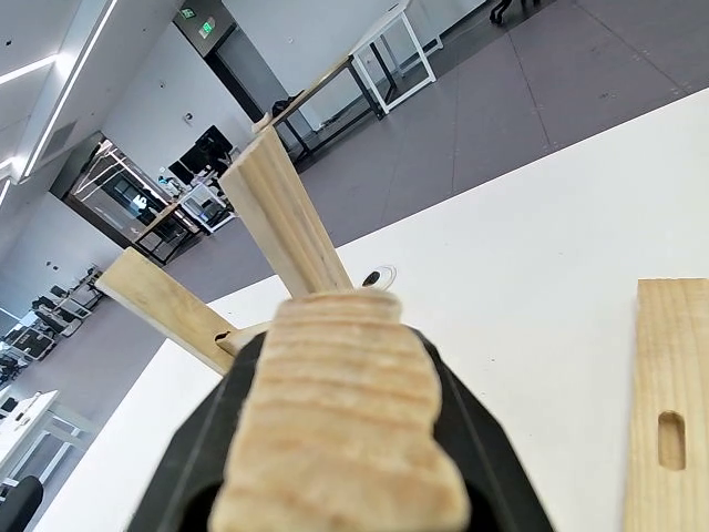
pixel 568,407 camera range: 0.211 metres
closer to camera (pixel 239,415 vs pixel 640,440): pixel 239,415
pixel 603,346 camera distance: 0.220 metres
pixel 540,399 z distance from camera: 0.226 metres
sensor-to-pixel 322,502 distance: 0.051 metres
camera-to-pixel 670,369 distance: 0.184 metres
